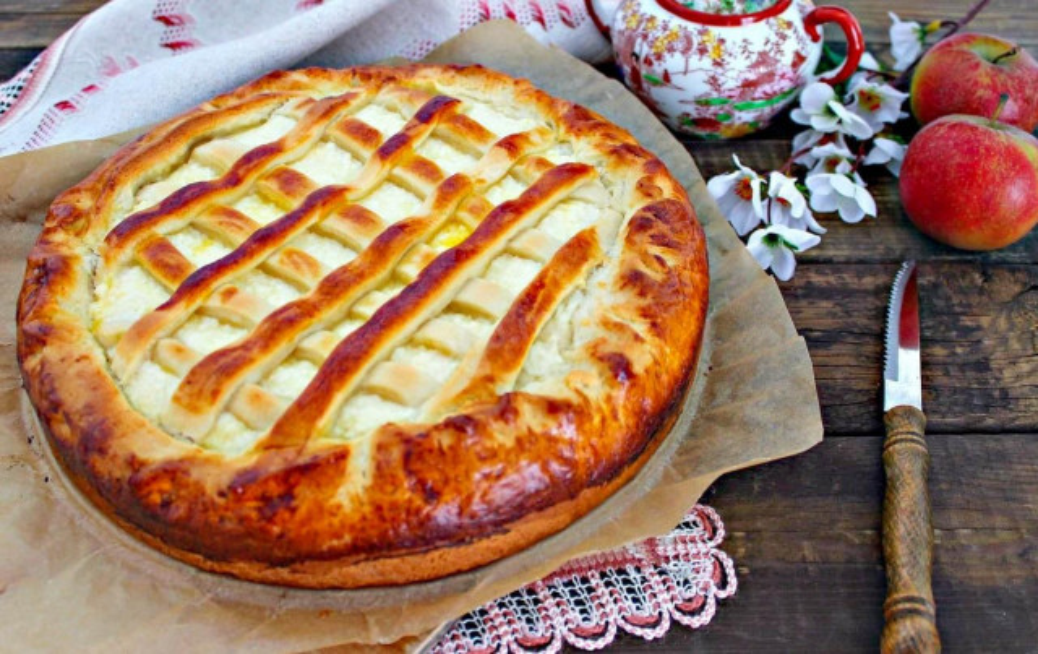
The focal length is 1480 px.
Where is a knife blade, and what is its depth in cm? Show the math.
Location: (904, 343)
Opposite edges: (899, 404), (907, 262)
Size in the image = √((907 − 899)² + (404 − 262)²) = 142 px
Physical size ≈ 6.3 cm
Distance from the camera = focal length × physical size ÷ size in the image = 1480 × 6.3 ÷ 142 = 65.7 cm
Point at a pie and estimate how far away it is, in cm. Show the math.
Location: (364, 323)
Opposite edges: (23, 367), (704, 279)
Size in the image = √((704 − 23)² + (367 − 279)²) = 687 px
Physical size ≈ 27.3 cm
Distance from the camera = focal length × physical size ÷ size in the image = 1480 × 27.3 ÷ 687 = 58.8 cm
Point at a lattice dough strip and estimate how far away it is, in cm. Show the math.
Location: (351, 286)
Opposite edges: (172, 425), (542, 133)
Size in the image = √((542 − 172)² + (425 − 133)²) = 471 px
Physical size ≈ 18.8 cm
Distance from the camera = focal length × physical size ÷ size in the image = 1480 × 18.8 ÷ 471 = 59.1 cm
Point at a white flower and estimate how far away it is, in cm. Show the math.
Location: (738, 197)
Opposite edges: (732, 156), (748, 232)
Size in the image = √((748 − 732)² + (232 − 156)²) = 78 px
Physical size ≈ 3.8 cm
Distance from the camera = focal length × physical size ÷ size in the image = 1480 × 3.8 ÷ 78 = 72.1 cm
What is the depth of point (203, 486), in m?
0.54
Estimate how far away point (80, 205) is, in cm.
65.1
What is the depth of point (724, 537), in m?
0.59
